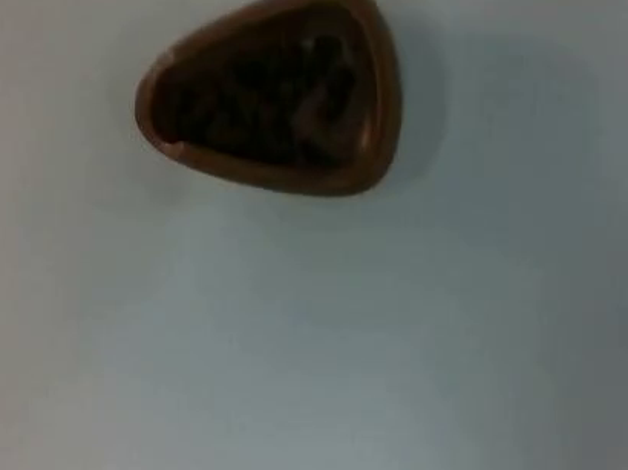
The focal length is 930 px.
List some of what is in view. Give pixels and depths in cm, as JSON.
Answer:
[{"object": "cup", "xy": [268, 91], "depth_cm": 34.5}]

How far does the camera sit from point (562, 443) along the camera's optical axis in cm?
33.1

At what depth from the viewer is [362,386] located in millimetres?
340

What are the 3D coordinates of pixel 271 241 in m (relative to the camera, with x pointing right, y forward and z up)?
(-0.016, 0.349, -0.002)

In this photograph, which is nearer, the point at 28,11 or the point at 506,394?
the point at 506,394

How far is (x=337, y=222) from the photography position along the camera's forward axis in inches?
13.67

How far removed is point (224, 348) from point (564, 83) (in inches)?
6.24

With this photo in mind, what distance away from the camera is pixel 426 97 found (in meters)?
0.350

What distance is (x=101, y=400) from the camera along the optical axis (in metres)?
0.348

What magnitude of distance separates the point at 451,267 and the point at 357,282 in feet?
0.114

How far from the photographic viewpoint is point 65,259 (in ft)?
1.163

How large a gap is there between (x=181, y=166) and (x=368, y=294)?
0.280ft

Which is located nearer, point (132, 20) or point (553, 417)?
point (553, 417)

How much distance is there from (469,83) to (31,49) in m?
0.166

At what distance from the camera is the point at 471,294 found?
0.340 metres

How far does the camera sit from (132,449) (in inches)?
13.57

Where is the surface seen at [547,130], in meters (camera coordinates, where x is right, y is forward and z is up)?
(0.085, 0.344, 0.038)
